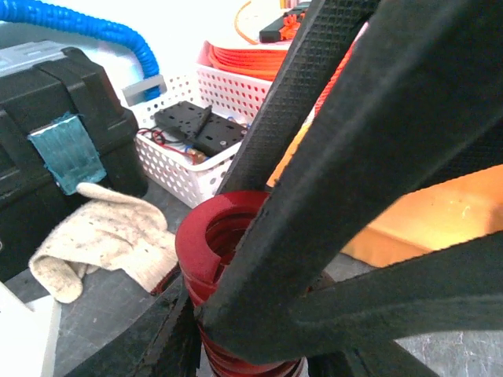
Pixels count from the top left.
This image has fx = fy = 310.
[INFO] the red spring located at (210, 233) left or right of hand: Left.
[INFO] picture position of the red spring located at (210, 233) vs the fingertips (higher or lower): Higher.
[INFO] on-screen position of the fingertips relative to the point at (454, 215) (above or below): Below.
